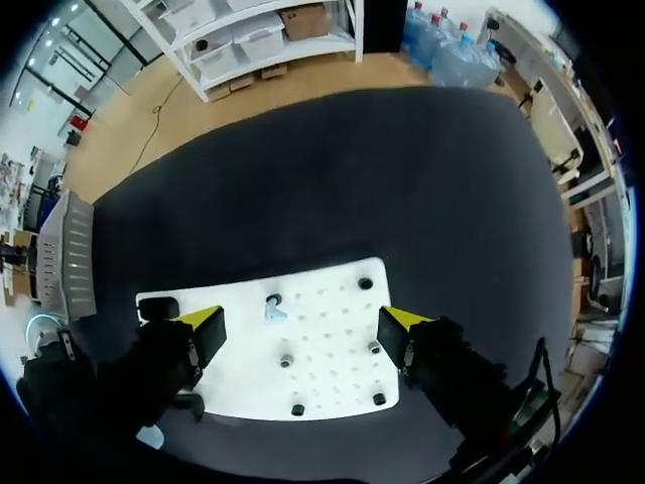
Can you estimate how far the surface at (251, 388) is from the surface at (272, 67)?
1641 mm
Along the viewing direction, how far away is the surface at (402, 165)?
196 mm
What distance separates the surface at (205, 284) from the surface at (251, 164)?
138 mm
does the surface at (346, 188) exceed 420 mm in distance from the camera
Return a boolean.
false
